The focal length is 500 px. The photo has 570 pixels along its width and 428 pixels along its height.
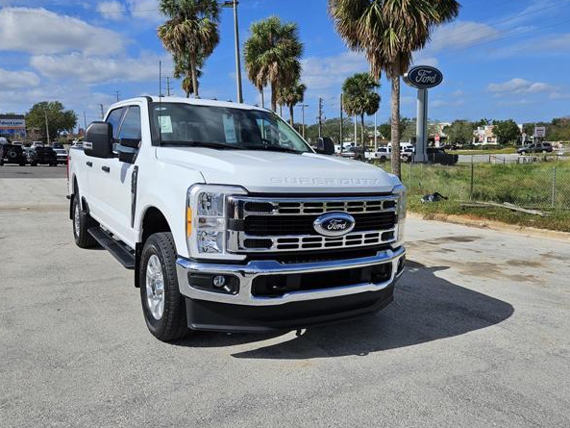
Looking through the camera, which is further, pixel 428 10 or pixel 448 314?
pixel 428 10

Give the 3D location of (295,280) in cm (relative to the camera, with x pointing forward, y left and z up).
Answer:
(355, -7, -47)

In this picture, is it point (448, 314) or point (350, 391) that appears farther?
point (448, 314)

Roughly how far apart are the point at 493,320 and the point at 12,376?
4158 millimetres

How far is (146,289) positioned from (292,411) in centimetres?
175

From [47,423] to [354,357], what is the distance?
2.17m

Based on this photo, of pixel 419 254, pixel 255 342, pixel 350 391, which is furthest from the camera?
pixel 419 254

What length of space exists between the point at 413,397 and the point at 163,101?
365 cm

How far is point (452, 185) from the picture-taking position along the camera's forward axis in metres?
17.8

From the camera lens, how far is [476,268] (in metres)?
7.17

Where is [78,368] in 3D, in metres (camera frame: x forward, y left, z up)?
(3.59, 1.49, -1.11)

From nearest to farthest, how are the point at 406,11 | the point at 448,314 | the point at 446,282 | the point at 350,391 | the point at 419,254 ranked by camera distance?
the point at 350,391
the point at 448,314
the point at 446,282
the point at 419,254
the point at 406,11

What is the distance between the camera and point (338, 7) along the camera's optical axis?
1486 centimetres

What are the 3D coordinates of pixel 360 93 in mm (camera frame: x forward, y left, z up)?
(52423, -7887, 12488)

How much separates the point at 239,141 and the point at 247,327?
2.14 metres

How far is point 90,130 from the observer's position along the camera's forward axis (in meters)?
5.01

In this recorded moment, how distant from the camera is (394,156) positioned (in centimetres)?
1564

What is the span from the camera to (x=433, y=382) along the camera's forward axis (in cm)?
352

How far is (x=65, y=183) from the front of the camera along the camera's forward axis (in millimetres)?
21597

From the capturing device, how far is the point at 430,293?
5.73m

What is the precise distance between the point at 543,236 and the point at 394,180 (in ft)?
24.1

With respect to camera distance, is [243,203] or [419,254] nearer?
[243,203]

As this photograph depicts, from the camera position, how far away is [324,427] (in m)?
2.92
